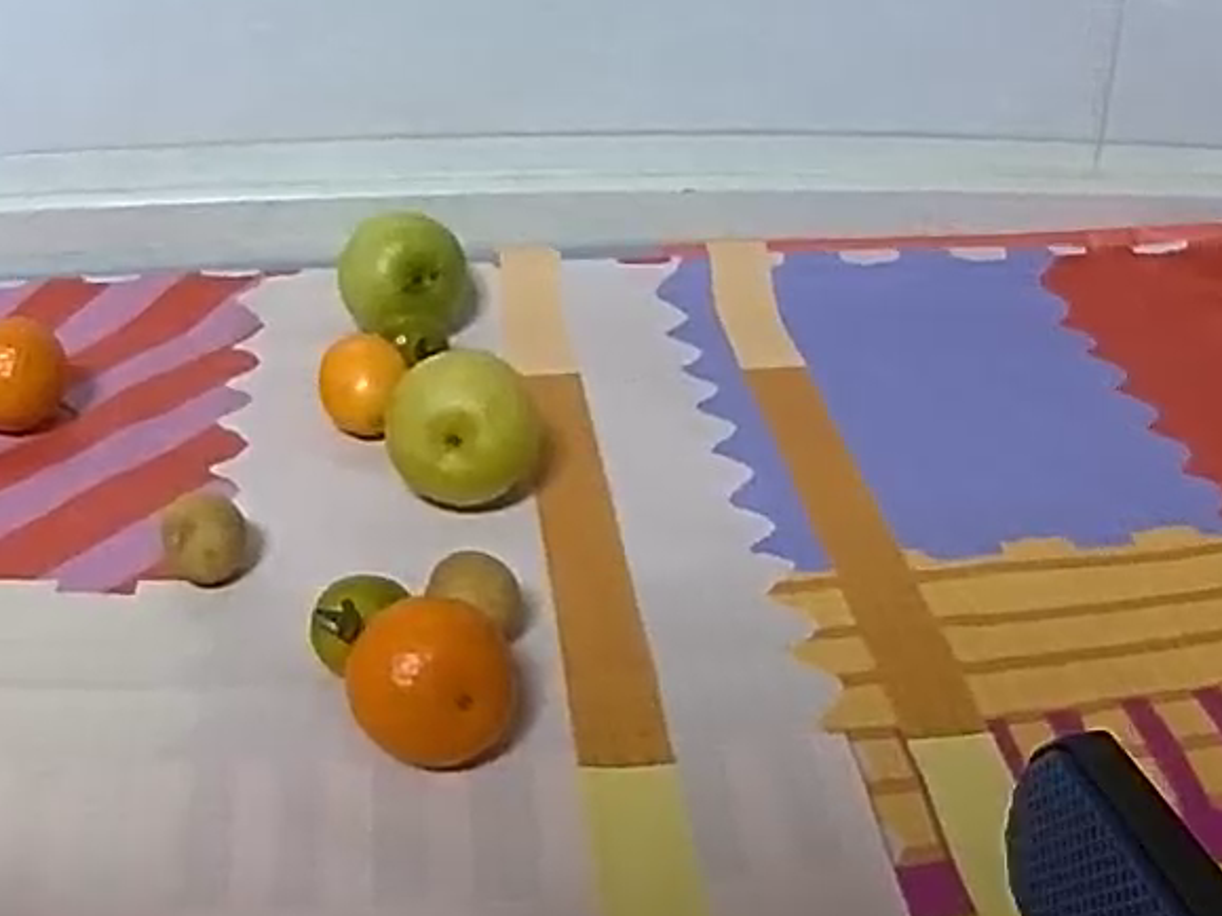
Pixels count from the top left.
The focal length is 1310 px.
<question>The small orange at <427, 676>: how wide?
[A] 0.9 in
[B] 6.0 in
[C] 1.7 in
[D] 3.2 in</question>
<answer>C</answer>
